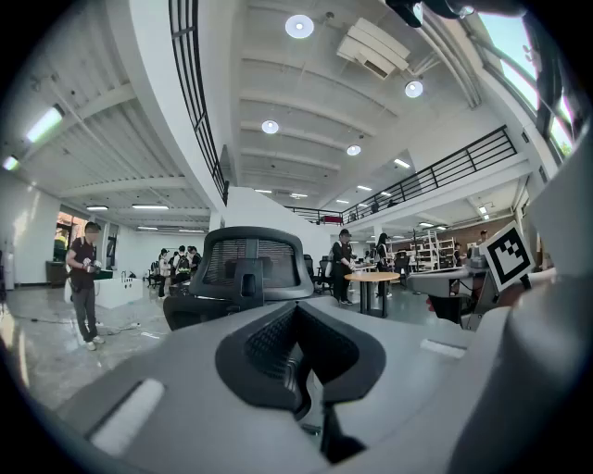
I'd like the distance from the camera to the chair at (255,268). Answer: 29.2cm
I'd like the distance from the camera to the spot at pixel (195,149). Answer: 162.1cm
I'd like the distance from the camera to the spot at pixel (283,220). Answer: 487.5cm
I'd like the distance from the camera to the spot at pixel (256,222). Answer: 454.2cm
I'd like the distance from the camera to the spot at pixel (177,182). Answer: 193.2cm
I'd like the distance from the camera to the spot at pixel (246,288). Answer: 28.4cm
